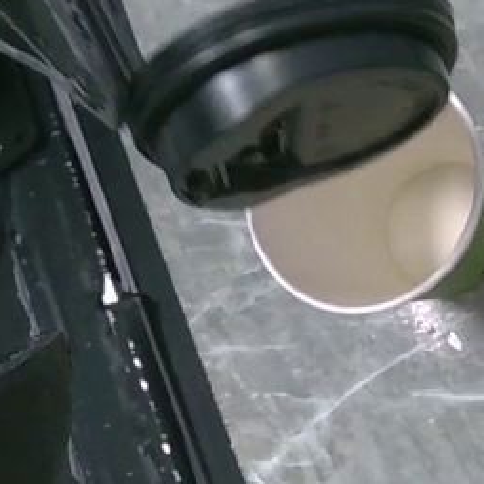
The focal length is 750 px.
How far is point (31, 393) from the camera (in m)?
0.126
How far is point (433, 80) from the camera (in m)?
0.177
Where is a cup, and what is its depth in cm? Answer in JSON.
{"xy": [412, 225], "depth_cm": 36.4}
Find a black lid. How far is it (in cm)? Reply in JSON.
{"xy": [303, 82], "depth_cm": 15.9}
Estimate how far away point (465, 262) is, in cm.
27.8
